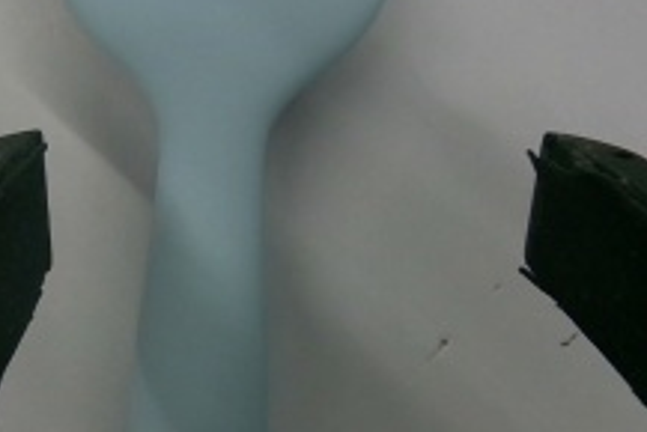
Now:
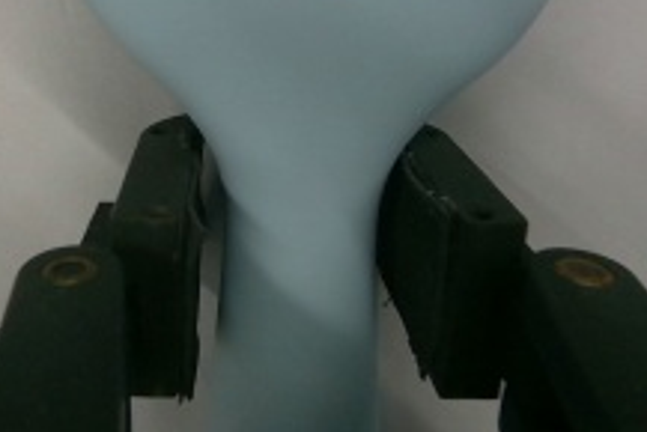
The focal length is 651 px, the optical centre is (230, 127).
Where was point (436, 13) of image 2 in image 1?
[298, 19]
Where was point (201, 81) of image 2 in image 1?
[144, 62]
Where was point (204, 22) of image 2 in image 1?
[147, 22]
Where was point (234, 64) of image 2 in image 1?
[166, 50]
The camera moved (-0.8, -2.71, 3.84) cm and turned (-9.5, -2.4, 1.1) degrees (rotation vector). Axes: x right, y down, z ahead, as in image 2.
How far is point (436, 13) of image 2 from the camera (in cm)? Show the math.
In image 1: (298, 19)
Lens distortion: small
With the camera's turn undone = (298, 19) rotated by (9.5, 2.4, -1.1) degrees = (326, -99)
Disparity in y = -99 - 13 = -112 px
Pixels from centre = -99 - 127 = -226 px
Depth = (focal length * move down - pixels from centre * move ahead) / disparity = (651 * (-2.71) - (-226) * 3.84) / (-112) = (-1764.21 - (-867.84)) / (-112) = -896.37 / (-112) = 8.0 cm
